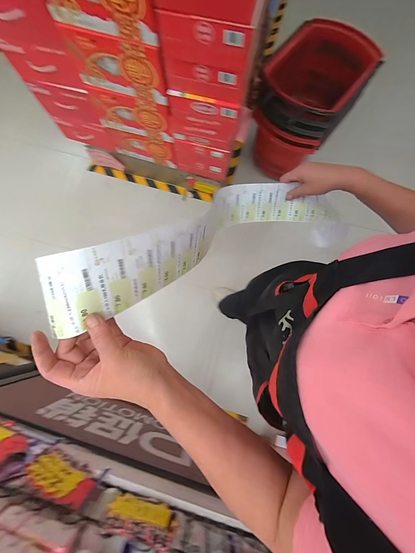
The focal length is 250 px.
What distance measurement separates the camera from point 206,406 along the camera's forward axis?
31.5cm

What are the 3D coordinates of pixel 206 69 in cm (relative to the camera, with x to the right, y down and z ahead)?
(-0.2, -63.9, 71.1)

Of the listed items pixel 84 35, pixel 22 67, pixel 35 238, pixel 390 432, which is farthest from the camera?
pixel 35 238

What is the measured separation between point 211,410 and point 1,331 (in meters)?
1.781

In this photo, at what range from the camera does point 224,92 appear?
0.771 metres

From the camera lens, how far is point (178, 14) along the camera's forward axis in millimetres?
585

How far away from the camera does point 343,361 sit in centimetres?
22.5

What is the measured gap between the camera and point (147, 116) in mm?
964

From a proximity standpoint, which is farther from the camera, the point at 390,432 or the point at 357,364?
the point at 357,364

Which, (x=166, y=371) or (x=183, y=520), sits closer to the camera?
(x=166, y=371)

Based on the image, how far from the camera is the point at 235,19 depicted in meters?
0.565

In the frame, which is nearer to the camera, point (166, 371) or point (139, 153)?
point (166, 371)

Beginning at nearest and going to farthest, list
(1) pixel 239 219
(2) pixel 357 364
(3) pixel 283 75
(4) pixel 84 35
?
(2) pixel 357 364 → (1) pixel 239 219 → (4) pixel 84 35 → (3) pixel 283 75

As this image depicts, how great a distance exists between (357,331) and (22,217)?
1.853m

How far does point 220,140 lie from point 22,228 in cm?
125.1

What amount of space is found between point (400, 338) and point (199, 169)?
1201mm

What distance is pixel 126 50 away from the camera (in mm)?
724

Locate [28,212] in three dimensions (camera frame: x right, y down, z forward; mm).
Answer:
(-1109, -406, 1540)

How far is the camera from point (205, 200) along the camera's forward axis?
147.8cm

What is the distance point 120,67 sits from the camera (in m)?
0.784

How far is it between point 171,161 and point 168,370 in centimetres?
118.0

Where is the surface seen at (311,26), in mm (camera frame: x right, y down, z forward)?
(442, -1059, 959)

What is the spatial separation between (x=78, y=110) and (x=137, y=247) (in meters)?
1.142
